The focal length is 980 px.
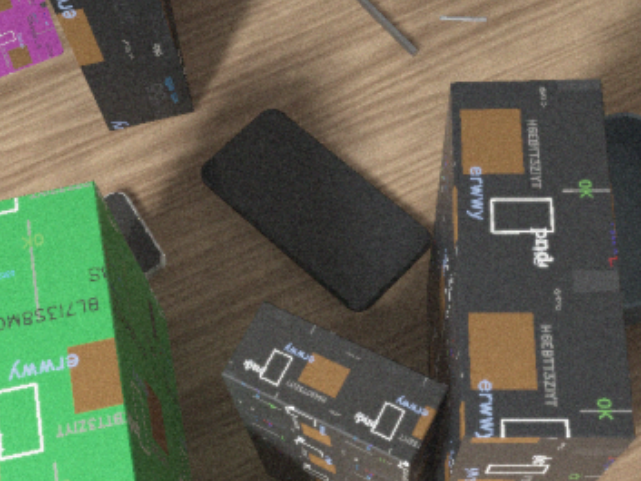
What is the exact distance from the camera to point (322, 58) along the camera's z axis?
711mm

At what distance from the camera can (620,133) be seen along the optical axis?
0.655m

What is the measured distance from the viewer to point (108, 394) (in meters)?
0.427

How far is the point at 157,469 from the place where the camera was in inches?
18.36

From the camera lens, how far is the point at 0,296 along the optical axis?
1.480ft

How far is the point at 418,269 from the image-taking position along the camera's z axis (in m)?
0.634

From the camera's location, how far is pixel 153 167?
0.679m

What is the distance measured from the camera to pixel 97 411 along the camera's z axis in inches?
16.68

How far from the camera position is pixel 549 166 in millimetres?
408

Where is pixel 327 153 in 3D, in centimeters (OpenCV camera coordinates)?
(0.5, -5.7, 66.7)
